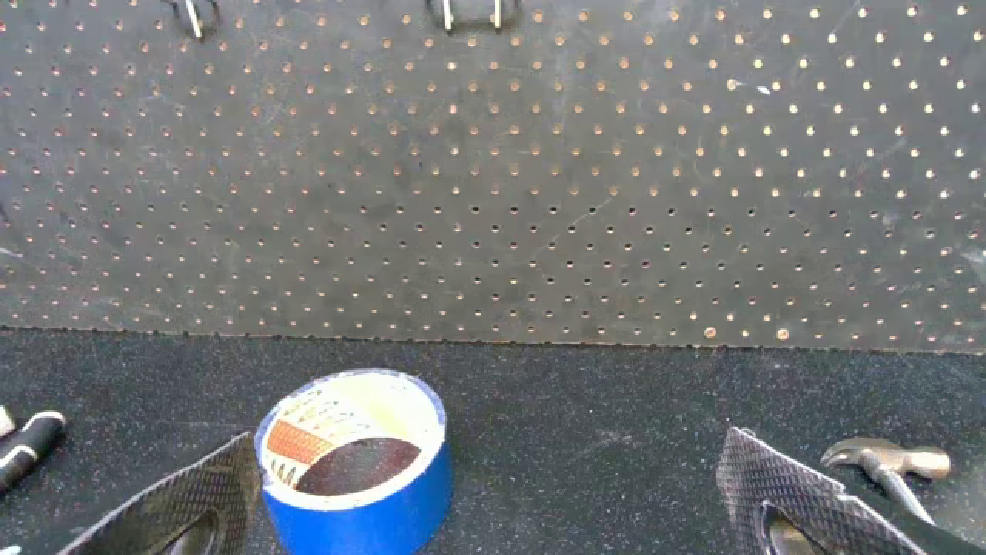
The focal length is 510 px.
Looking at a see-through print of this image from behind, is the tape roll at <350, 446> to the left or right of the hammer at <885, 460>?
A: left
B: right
B
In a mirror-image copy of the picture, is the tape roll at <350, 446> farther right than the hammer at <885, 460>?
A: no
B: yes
B
